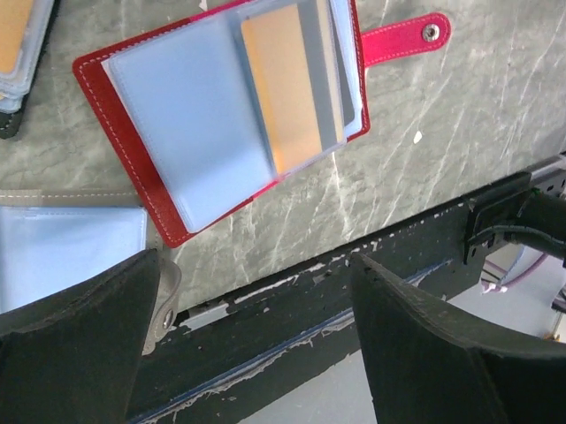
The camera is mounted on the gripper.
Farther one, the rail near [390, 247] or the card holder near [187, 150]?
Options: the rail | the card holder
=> the rail
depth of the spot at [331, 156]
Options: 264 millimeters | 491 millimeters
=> 264 millimeters
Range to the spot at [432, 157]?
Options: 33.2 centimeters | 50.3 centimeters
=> 33.2 centimeters
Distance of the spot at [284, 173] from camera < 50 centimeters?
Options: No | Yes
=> Yes
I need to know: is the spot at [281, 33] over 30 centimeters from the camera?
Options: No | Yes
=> No
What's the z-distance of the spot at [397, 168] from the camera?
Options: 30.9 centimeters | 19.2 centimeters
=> 30.9 centimeters
